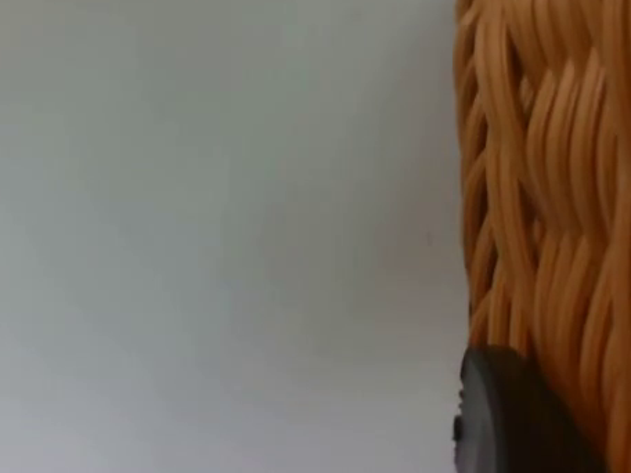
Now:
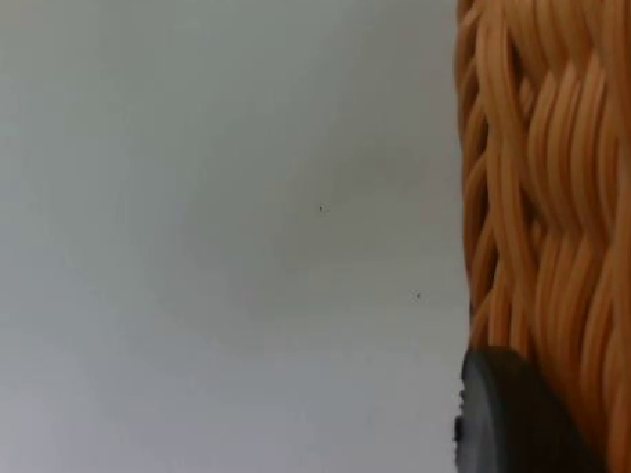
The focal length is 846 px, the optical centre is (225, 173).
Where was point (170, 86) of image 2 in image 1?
[275, 121]
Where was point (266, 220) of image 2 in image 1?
[373, 250]
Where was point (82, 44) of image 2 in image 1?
[190, 84]
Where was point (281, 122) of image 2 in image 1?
[385, 152]
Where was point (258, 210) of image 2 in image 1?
[364, 240]
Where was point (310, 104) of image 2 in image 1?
[414, 133]
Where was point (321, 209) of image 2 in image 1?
[428, 238]
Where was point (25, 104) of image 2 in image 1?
[139, 143]
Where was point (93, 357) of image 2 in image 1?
[208, 387]
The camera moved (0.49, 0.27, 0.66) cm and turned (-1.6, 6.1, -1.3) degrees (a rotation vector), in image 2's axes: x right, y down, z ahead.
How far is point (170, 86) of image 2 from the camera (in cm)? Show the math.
In image 1: (275, 121)
Lens distortion: small
Corrected for the turn = (275, 121) rotated by (1.6, -6.1, 1.3) degrees = (186, 97)
Shift in x = 186 - 170 = 16 px
Pixels from centre = 186 - 225 = -39 px
Depth = (focal length * move right - pixels from centre * move ahead) / shift = (846 * 0.49 - (-39) * 0.66) / 16 = (414.54 - (-25.74)) / 16 = 440.28 / 16 = 27.5 cm
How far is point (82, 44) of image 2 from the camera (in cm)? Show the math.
In image 1: (190, 84)
Lens distortion: small
Corrected for the turn = (190, 84) rotated by (1.6, -6.1, 1.3) degrees = (101, 57)
Shift in x = 101 - 82 = 19 px
Pixels from centre = 101 - 225 = -124 px
Depth = (focal length * move right - pixels from centre * move ahead) / shift = (846 * 0.49 - (-124) * 0.66) / 19 = (414.54 - (-81.84)) / 19 = 496.38 / 19 = 26.1 cm
